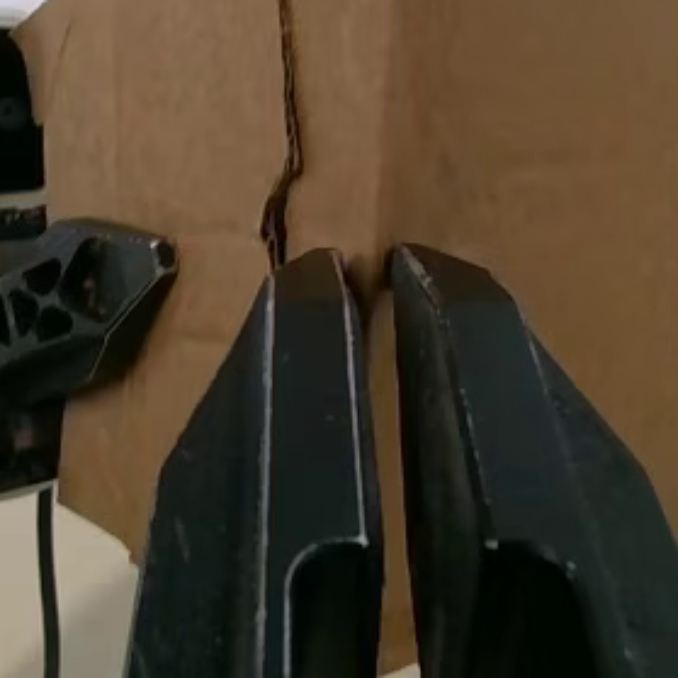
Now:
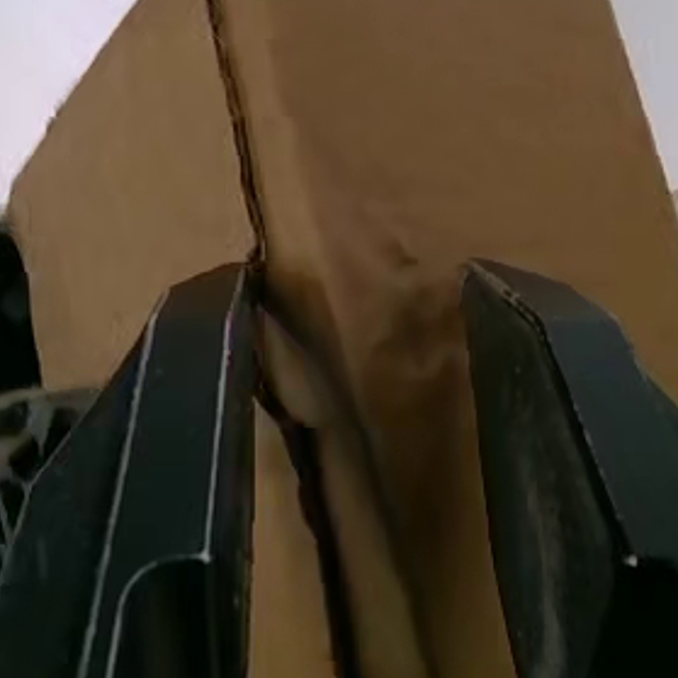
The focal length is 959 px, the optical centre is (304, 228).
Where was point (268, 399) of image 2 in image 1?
moved
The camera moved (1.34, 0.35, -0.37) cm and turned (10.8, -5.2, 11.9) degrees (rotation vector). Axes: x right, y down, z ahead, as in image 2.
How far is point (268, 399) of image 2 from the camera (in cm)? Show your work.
Match in image 1: it moved, so can't triangulate
Depth by eye ≈ 10.5 cm
